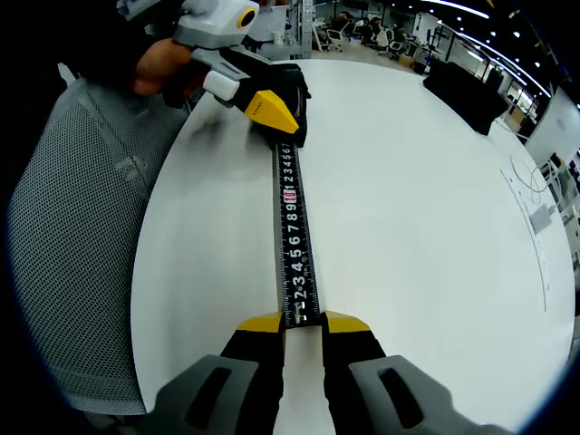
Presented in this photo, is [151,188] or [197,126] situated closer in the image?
[151,188]

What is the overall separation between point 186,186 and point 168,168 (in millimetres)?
57

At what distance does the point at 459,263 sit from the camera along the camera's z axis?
5.39 inches

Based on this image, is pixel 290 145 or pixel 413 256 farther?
pixel 290 145

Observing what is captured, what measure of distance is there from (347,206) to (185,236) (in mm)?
150

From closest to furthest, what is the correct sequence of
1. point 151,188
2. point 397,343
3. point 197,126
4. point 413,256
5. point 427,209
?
point 397,343 < point 413,256 < point 427,209 < point 151,188 < point 197,126

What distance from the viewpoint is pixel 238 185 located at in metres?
0.180

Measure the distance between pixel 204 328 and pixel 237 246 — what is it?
0.242 feet

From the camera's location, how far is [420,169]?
19.1 centimetres

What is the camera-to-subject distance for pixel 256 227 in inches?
6.23

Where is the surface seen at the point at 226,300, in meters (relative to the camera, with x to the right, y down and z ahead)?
(-0.054, 0.059, 0.130)

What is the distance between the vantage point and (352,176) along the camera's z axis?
0.600ft

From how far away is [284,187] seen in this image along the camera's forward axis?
0.161 meters

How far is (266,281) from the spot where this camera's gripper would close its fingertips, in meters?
0.035

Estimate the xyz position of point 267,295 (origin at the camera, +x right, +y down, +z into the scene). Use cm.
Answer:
(-2.2, 5.3, 13.2)

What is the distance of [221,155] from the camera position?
0.202 metres

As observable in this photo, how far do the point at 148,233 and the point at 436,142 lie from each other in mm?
398

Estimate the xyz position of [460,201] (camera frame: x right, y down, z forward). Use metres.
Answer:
(0.197, -0.026, 0.170)

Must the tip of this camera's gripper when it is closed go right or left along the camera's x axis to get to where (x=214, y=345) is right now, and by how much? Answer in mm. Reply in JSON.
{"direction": "left", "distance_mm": 67}

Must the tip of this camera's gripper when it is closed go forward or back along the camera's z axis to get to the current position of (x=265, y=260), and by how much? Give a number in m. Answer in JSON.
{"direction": "forward", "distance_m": 0.019}

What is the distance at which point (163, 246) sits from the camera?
150mm

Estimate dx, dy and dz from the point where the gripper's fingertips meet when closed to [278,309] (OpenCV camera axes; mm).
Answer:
(-18, 0, 2)

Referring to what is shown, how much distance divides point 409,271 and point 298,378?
120mm

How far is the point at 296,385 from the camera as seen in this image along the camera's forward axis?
10.0cm

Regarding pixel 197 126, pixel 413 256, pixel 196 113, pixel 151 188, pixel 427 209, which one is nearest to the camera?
pixel 413 256

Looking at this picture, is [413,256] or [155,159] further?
[155,159]

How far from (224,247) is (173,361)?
11.3 cm
